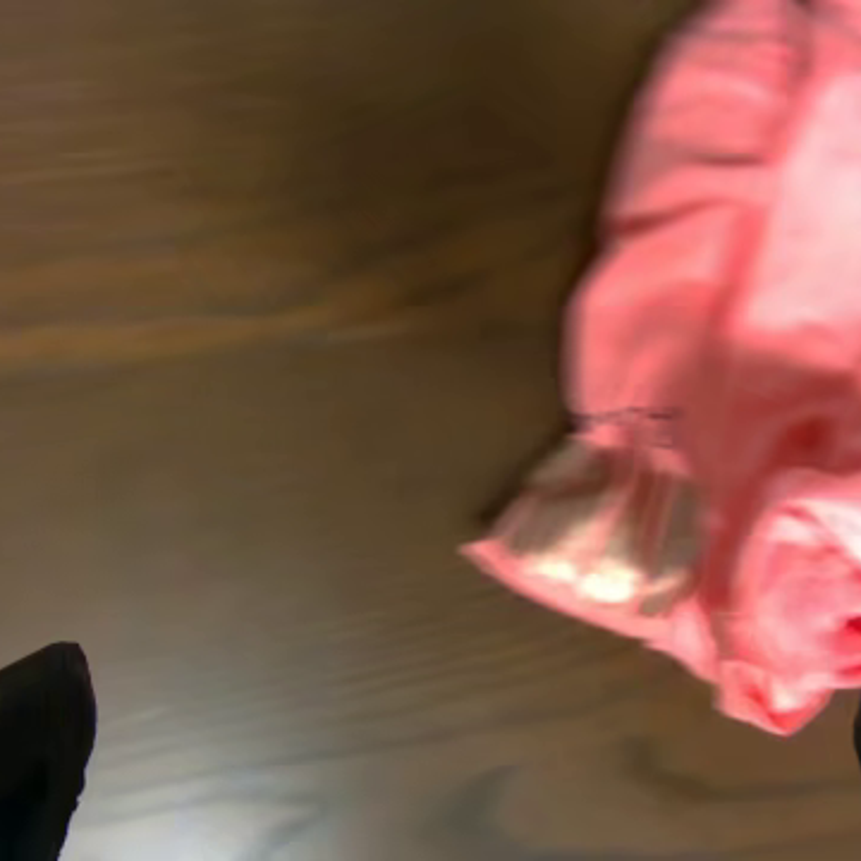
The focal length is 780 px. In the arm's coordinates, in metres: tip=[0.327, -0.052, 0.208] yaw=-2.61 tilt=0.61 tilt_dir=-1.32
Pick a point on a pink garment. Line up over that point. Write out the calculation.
Pink garment: pixel (807, 505)
Where the gripper would land: (373, 599)
Offset right in the picture ≈ 0.117 m
Offset up in the picture ≈ 0.032 m
Picture right, in the arm's axes = (cos(yaw), sin(yaw)) = (cos(-2.61), sin(-2.61)) = (-0.862, -0.507)
Picture up, in the arm's axes = (-sin(yaw), cos(yaw)) = (0.507, -0.862)
Move = offset right · picture right + offset up · picture up = 0.117 · (-0.862, -0.507) + 0.032 · (0.507, -0.862) = (-0.085, -0.087) m
Target = tip + move = (0.327, -0.052) + (-0.085, -0.087) = (0.242, -0.139) m
Distance to move = √((-0.085)² + (-0.087)²) = 0.122 m
Lined up to begin with (within 0.02 m)? 0.122 ≥ 0.02, so no
